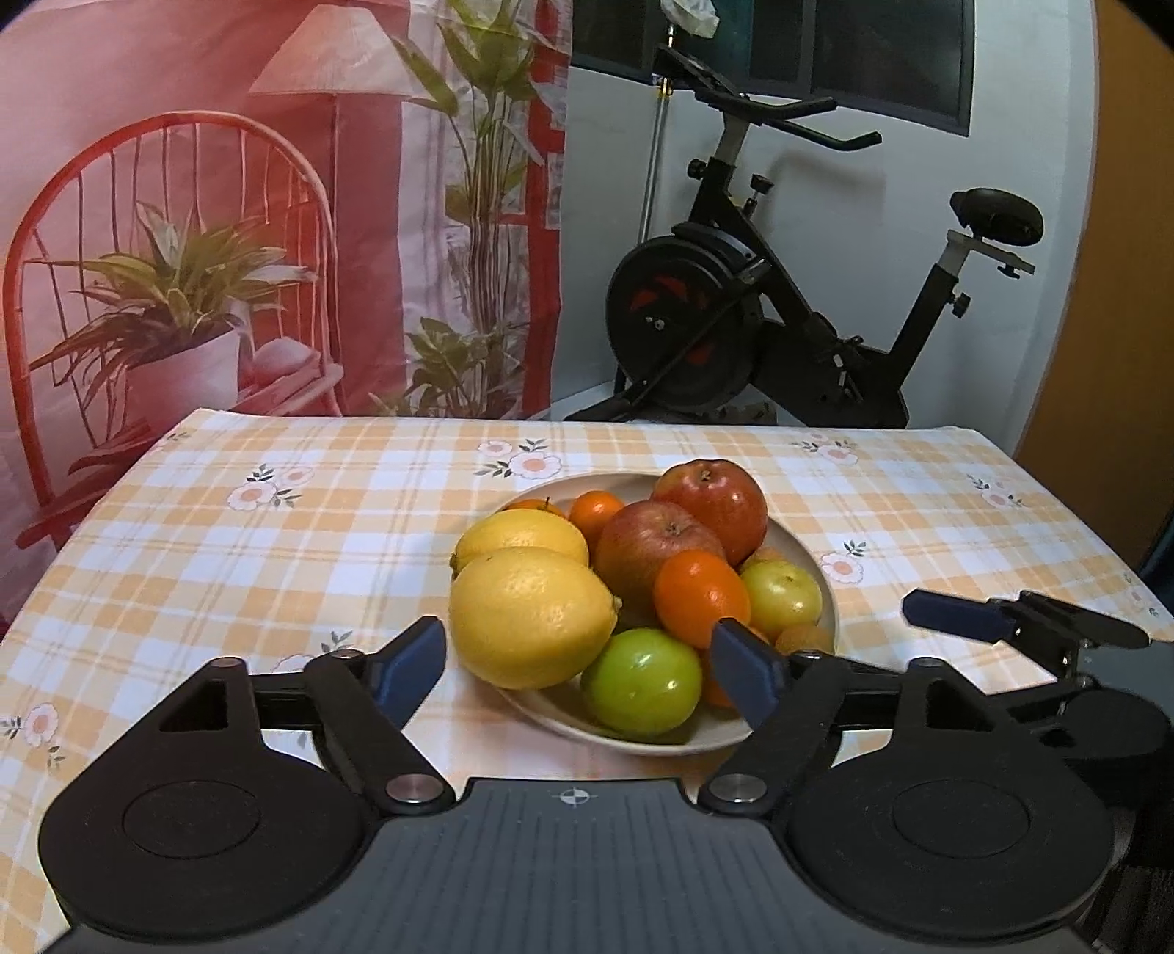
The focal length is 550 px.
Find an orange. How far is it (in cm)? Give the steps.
Pixel: (698, 588)
Edge pixels: (660, 619), (737, 573)
Apparent span = sqrt((737 - 660)^2 + (619 - 573)^2) = 90 px
Actual span: about 3.6 cm
Distance = focal length * actual span / apparent span = 550 * 3.6 / 90 = 22.0 cm
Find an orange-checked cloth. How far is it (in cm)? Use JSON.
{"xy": [271, 541], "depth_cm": 31.1}
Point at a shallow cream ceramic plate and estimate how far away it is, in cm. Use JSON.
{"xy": [560, 720], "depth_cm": 21.5}
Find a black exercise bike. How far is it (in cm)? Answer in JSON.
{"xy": [690, 336], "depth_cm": 132.1}
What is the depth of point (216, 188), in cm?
40.2
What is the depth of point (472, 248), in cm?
78.0
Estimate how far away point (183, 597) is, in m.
0.261
